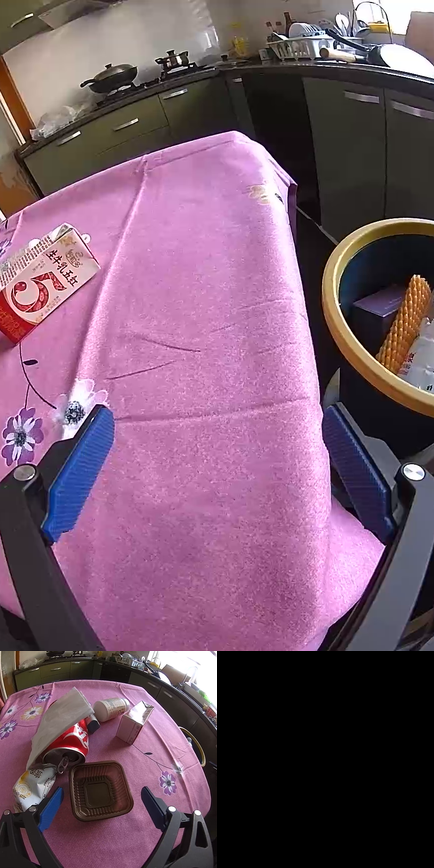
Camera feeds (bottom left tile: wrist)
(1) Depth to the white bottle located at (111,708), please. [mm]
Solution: 190 millimeters
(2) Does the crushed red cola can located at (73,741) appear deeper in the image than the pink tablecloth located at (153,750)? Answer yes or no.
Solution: no
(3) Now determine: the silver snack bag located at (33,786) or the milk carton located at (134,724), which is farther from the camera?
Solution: the milk carton
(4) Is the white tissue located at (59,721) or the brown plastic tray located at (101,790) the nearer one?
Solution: the white tissue
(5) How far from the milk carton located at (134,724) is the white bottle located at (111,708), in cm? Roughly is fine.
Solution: 6 centimeters
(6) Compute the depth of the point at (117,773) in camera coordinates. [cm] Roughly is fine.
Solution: 14 centimeters
